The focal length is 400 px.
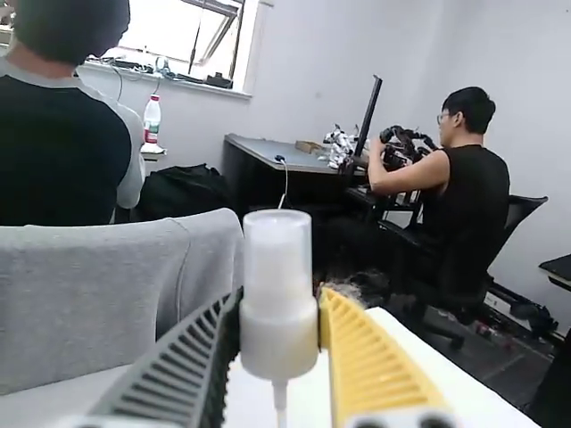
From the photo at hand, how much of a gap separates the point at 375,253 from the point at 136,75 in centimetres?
178.0

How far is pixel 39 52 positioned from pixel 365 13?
9.585 feet

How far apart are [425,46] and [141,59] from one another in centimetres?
231.0

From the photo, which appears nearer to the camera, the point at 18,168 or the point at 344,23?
the point at 18,168

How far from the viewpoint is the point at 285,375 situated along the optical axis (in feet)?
0.382

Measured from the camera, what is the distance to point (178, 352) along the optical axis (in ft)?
0.309

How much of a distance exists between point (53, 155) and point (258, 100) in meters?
2.353

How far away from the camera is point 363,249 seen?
2228 mm

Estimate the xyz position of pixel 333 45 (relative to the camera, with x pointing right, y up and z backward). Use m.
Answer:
(0.356, 1.314, -3.103)

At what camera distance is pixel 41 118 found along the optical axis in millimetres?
720

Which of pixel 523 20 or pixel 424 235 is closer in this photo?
pixel 424 235

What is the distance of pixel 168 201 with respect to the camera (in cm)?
215.6

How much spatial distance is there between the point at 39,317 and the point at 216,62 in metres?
2.570

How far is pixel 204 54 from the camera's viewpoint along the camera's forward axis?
2707mm

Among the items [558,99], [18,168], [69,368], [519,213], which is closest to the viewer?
[69,368]

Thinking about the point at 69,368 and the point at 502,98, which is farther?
the point at 502,98

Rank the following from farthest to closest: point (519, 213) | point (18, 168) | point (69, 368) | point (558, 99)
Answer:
1. point (558, 99)
2. point (519, 213)
3. point (18, 168)
4. point (69, 368)

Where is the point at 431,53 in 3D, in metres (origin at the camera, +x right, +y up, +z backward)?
(1.190, 1.336, -3.332)

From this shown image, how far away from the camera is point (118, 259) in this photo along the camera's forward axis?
20.02 inches

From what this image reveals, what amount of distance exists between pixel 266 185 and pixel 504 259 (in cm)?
175.8

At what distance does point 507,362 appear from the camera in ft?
7.053

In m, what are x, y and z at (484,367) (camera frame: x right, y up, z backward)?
(1.018, -0.781, -2.080)

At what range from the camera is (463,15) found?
307.7 cm
